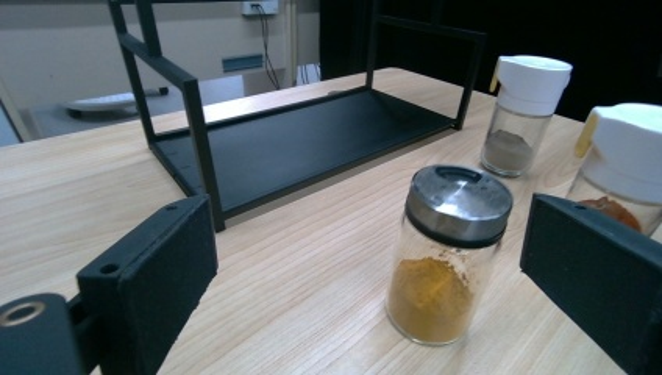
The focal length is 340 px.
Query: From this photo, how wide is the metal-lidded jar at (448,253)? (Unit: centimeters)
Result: 5.9
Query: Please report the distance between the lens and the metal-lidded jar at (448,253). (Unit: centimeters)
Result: 19.9
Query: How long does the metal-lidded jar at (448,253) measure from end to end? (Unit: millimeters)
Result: 125
